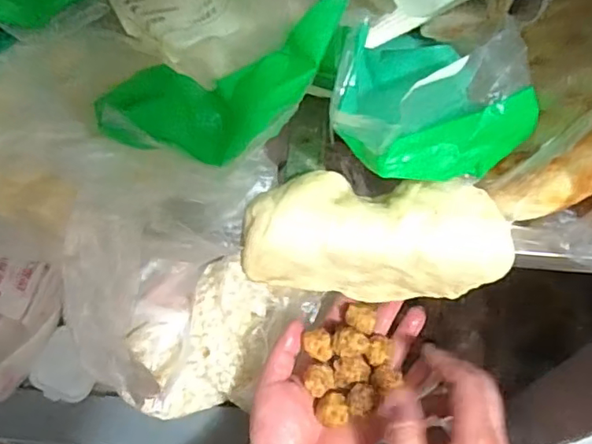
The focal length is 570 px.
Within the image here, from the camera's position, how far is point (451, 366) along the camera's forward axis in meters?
0.422

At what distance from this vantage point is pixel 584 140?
0.797ft

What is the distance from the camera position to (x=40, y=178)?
0.229 metres

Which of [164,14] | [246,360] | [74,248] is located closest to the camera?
[74,248]

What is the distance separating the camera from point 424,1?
8.97 inches

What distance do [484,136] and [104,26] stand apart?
0.179 meters

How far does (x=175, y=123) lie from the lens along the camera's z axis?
0.230m

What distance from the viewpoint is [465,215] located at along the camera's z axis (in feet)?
0.866

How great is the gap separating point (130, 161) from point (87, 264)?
0.045 meters

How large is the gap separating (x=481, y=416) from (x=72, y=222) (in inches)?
12.04

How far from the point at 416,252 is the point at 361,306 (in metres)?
0.237

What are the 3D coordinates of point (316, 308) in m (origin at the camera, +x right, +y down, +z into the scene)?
(0.019, 0.080, 0.524)

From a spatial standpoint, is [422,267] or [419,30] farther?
[419,30]

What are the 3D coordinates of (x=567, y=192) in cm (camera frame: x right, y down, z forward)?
(11.8, -1.3, 24.9)

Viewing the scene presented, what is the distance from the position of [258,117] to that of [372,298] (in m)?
0.121

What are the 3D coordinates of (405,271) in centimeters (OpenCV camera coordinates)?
(5.2, 2.3, 27.3)

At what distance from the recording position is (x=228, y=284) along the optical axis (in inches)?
21.39

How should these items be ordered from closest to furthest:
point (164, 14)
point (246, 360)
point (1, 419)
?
1. point (164, 14)
2. point (246, 360)
3. point (1, 419)

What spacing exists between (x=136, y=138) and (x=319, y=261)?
0.103 meters

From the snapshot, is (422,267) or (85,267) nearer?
(85,267)

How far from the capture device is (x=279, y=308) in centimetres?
55.0

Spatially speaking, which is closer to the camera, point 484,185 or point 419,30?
point 484,185

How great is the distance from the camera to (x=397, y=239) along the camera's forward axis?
0.864ft
